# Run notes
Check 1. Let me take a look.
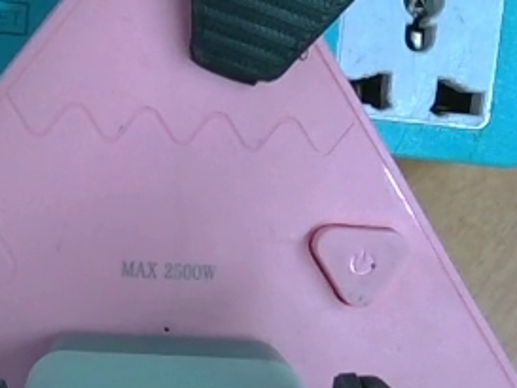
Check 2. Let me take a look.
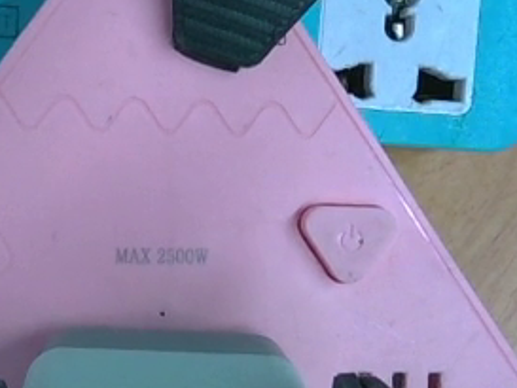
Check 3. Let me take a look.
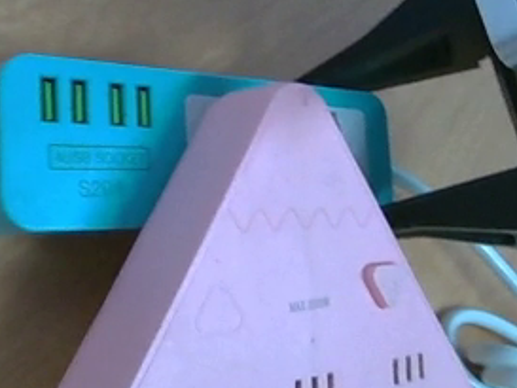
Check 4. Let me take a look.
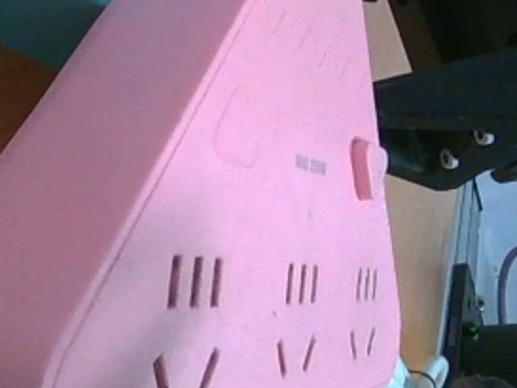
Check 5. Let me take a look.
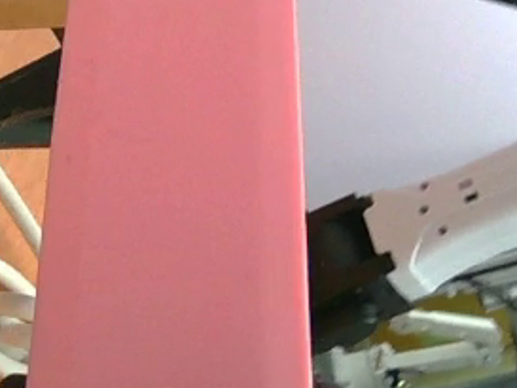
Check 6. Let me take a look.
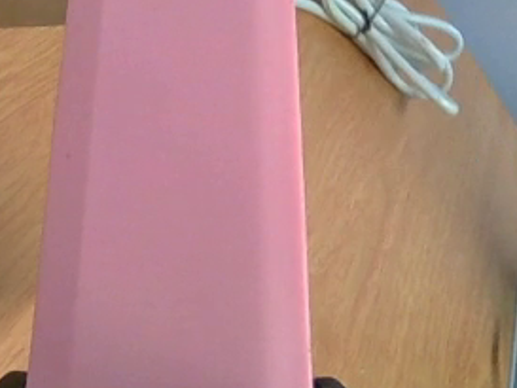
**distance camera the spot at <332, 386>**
approx. 8.7 centimeters

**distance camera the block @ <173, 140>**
approx. 8.7 centimeters

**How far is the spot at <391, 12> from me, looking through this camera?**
approx. 53.1 centimeters

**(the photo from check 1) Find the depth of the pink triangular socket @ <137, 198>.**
approx. 11.8 centimeters

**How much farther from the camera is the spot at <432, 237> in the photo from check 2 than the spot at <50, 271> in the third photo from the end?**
4.4 centimeters

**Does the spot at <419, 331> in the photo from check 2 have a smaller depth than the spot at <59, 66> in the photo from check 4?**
yes

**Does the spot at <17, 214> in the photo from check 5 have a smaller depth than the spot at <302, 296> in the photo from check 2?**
no

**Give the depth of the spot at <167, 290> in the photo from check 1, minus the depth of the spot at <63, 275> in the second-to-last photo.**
3.7 centimeters

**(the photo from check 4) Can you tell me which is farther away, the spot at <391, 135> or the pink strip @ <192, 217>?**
the spot at <391, 135>

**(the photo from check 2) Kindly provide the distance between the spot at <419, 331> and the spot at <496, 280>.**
approx. 7.1 centimeters

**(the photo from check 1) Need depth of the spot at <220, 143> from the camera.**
approx. 12.0 centimeters

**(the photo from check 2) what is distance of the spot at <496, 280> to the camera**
approx. 19.5 centimeters

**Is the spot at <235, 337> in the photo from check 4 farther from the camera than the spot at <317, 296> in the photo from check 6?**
no

